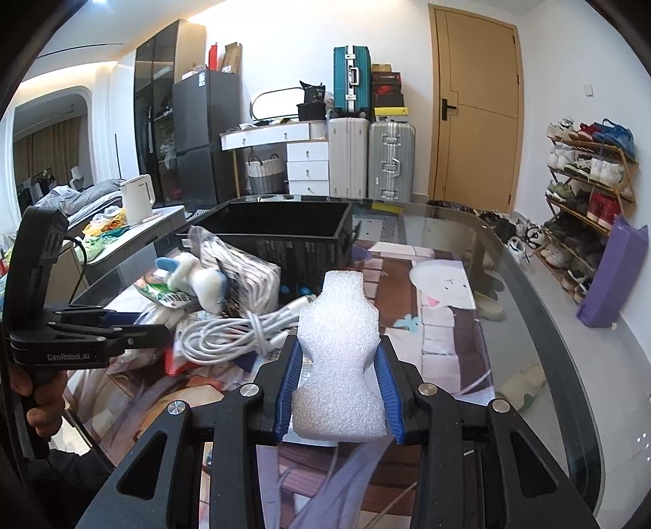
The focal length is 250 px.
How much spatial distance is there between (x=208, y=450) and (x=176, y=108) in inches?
110.52

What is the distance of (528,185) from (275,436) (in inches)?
101.58

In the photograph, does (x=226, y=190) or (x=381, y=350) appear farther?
(x=226, y=190)

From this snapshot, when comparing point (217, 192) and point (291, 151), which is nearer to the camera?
point (291, 151)

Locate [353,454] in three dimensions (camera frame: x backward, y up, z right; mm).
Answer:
(-124, -103, 10)

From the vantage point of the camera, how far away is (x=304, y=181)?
1919 mm

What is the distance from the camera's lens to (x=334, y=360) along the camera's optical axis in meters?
0.104

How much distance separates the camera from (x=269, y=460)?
0.118 meters

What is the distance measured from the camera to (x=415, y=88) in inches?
65.33

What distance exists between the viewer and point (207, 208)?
85.60 inches

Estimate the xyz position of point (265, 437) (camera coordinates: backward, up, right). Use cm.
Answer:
(-6.3, -4.7, -2.2)

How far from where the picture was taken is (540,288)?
3.363 ft

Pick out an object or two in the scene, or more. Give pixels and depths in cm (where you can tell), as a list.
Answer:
- open black box [285, 228]: 32.7 cm
- glass table [521, 285]

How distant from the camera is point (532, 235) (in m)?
1.413

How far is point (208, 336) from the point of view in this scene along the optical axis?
0.163 meters

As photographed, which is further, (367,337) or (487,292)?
(487,292)

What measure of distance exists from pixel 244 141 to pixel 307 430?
2269 mm

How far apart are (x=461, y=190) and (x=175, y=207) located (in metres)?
2.333
